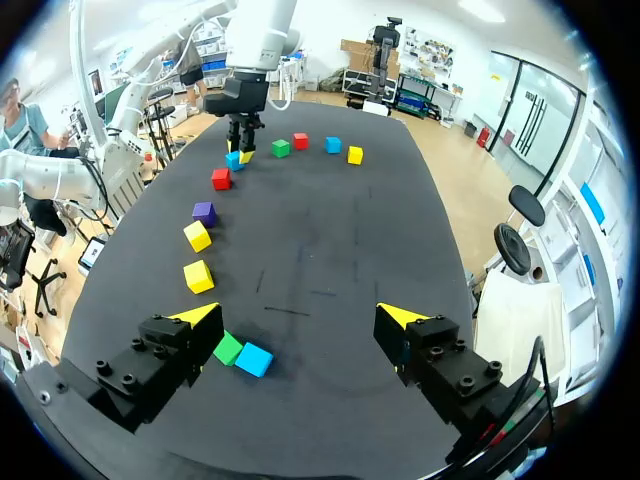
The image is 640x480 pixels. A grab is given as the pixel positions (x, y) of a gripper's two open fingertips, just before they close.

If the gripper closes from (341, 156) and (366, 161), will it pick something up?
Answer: Yes

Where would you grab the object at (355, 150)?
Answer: [[343, 156], [364, 160]]

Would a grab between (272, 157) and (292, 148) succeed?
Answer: Yes

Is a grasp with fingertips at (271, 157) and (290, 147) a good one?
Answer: Yes

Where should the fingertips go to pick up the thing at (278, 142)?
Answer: [[267, 154], [293, 149]]

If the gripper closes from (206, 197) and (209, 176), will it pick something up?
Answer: No

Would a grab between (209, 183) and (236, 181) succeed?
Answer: Yes

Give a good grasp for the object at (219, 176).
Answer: [[210, 184], [235, 181]]

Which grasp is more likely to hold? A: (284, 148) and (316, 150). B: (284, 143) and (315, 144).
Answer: B

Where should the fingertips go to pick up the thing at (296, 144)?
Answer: [[290, 144], [310, 143]]

